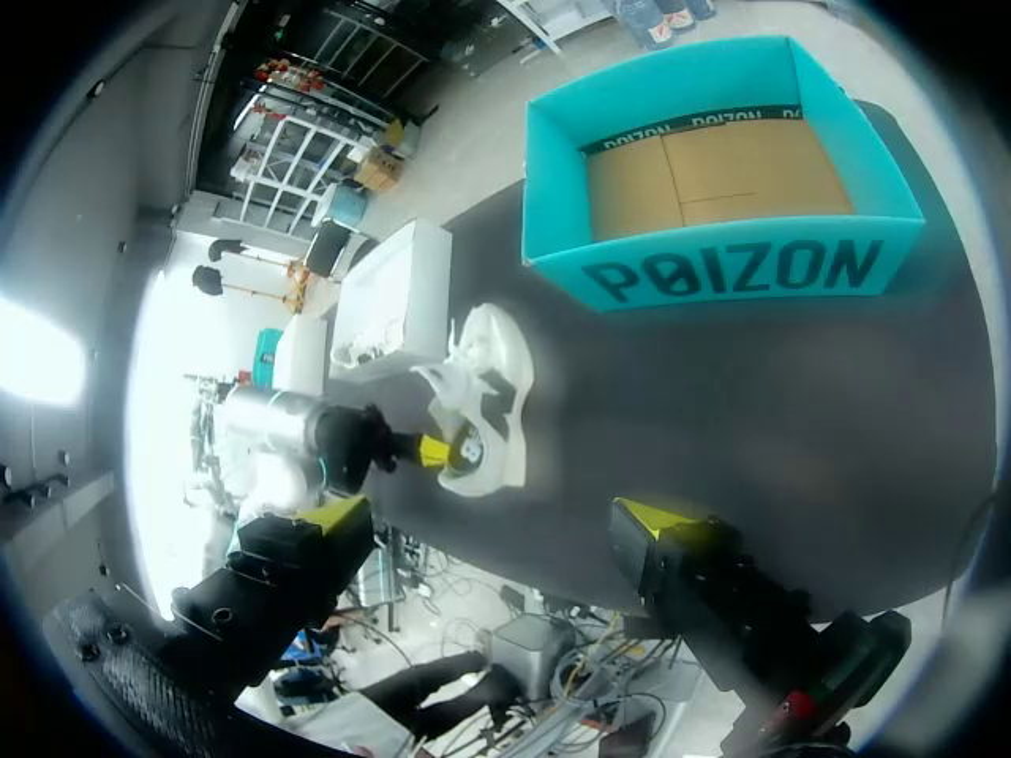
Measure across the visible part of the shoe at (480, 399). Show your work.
True span ≈ 25.0 cm
Edge pixels: (463, 326), (501, 486)
Apparent span = √((501 − 463)² + (486 − 326)²) = 164 px
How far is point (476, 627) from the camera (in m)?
1.447
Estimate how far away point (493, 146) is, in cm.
184.1
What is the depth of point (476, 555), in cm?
52.0
